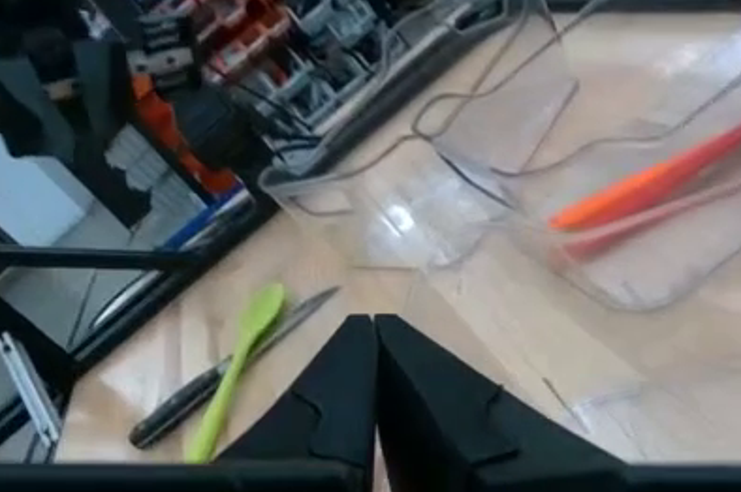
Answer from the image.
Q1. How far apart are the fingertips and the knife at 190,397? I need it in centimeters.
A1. 45 centimeters.

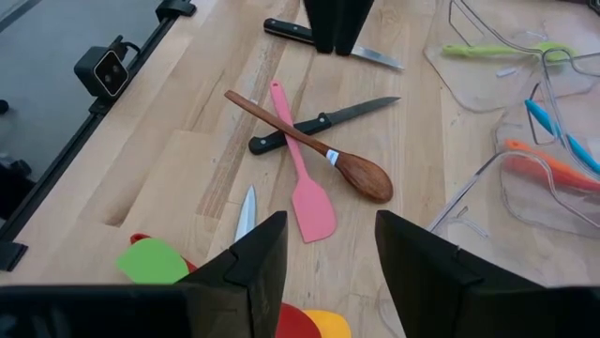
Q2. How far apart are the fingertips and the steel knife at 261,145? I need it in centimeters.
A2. 25 centimeters.

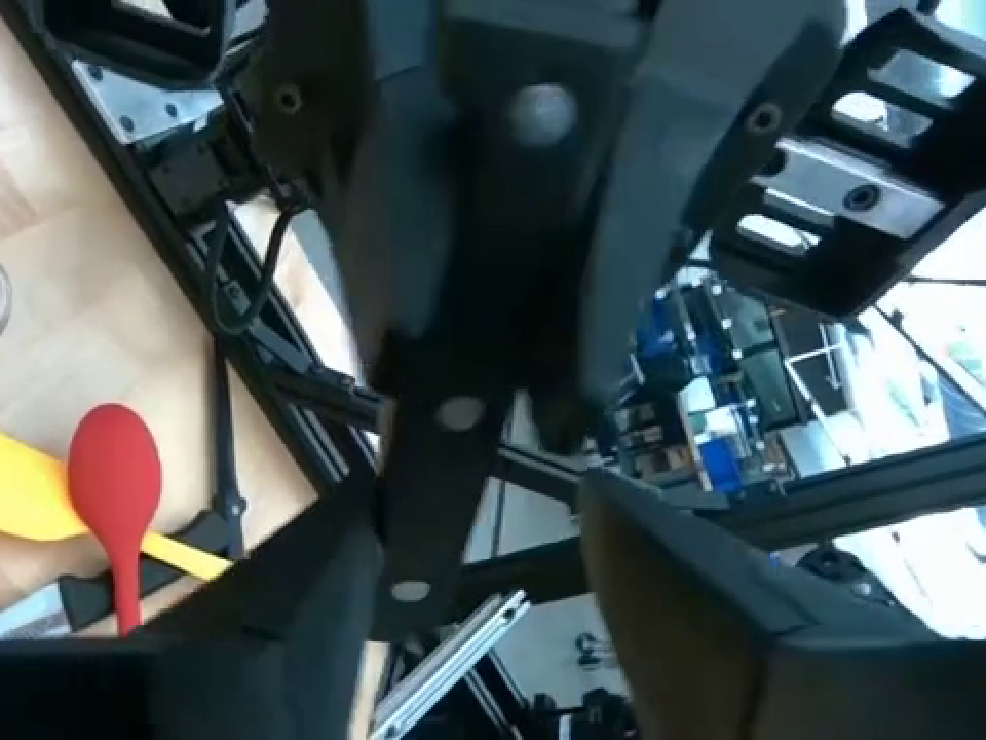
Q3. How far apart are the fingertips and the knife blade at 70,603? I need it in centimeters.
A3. 24 centimeters.

